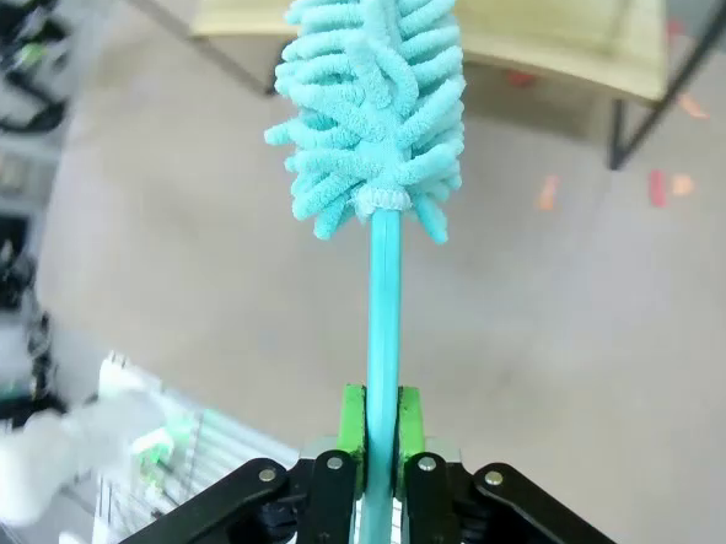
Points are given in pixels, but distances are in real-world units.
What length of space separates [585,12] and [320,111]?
9.02 inches

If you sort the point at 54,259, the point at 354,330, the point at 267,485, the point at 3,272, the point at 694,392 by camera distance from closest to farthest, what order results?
the point at 267,485, the point at 694,392, the point at 354,330, the point at 54,259, the point at 3,272

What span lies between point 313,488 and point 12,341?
2547mm

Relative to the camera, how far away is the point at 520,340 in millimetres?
408

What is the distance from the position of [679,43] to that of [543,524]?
19.08 inches

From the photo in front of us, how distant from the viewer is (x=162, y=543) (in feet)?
0.254

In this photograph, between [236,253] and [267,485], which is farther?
[236,253]

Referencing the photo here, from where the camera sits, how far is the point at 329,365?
0.487 metres

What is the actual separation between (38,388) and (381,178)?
2.632m

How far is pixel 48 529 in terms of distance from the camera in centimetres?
174.6

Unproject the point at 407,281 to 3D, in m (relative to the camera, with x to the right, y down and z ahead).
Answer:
(0.045, 0.010, 0.453)

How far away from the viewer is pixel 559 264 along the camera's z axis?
395 mm

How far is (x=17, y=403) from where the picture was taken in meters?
1.794

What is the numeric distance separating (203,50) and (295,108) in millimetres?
207

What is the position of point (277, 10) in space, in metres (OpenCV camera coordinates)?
(-0.071, -0.222, 0.332)

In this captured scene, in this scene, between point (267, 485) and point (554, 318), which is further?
point (554, 318)

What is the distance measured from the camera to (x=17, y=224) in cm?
188.4

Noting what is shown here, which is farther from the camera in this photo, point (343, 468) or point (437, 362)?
point (437, 362)

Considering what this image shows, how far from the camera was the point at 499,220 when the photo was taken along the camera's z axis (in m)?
0.418

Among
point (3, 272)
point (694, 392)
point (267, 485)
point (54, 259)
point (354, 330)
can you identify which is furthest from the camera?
point (3, 272)

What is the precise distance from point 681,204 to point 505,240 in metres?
0.181

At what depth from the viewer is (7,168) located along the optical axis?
1798mm

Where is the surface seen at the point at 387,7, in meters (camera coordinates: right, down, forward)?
(0.008, -0.085, 0.128)
